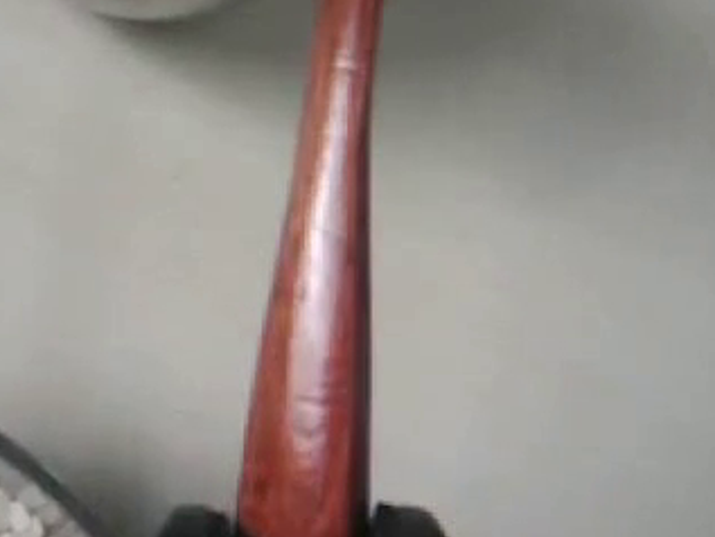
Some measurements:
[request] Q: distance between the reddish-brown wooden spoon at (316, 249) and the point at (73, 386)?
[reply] Between the reddish-brown wooden spoon at (316, 249) and the point at (73, 386), the distance is 12.6 centimetres.
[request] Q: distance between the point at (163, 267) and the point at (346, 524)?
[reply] Between the point at (163, 267) and the point at (346, 524), the distance is 13.2 centimetres.
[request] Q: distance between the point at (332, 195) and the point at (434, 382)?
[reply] Between the point at (332, 195) and the point at (434, 382), the distance is 14.1 centimetres.
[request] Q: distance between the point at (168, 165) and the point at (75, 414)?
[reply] Between the point at (168, 165) and the point at (75, 414), the distance is 5.3 centimetres.
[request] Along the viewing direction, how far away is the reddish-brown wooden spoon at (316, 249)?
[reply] Measured from the camera, the reddish-brown wooden spoon at (316, 249) is 10.3 centimetres away.
